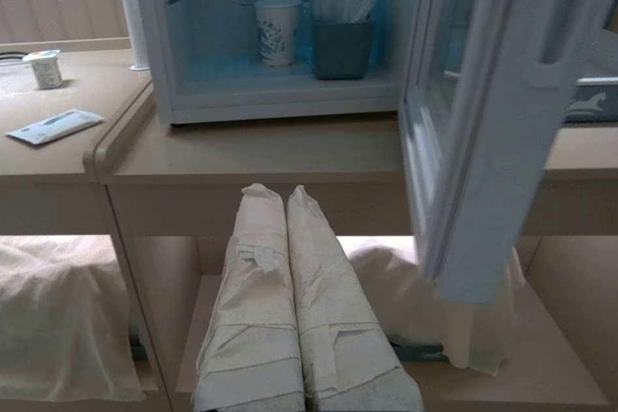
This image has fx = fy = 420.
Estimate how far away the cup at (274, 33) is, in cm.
64.7
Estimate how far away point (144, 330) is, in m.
0.732
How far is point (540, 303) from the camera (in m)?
0.957
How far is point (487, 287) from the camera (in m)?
0.294
